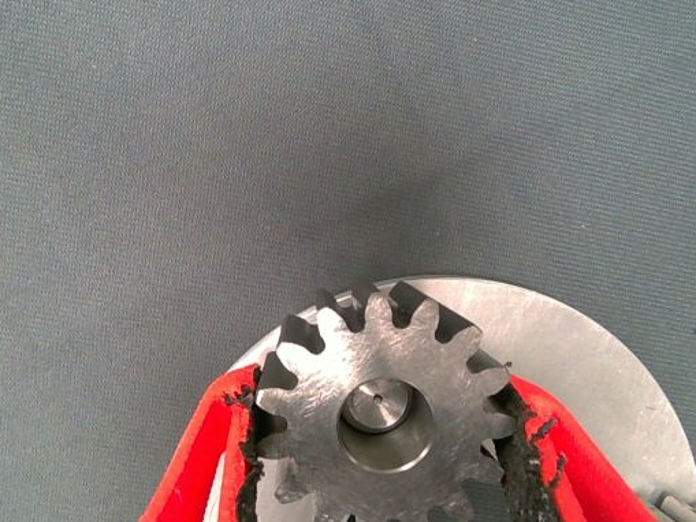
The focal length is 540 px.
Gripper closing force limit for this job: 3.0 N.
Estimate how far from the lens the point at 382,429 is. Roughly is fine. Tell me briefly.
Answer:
It's roughly 9 cm from the lens.
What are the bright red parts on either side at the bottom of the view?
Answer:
They are the fingers of the gripper.
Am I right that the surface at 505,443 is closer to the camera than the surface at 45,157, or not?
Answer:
yep
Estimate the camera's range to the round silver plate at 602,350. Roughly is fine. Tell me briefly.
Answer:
It's 14 cm away.
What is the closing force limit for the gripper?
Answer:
The closing force limit is 3.0 N.
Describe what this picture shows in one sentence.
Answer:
Red gripper fingers with worn black pads hold a metal gear above a round silver plate on a dark grey textured surface.
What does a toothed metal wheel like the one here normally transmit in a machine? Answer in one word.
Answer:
Motion
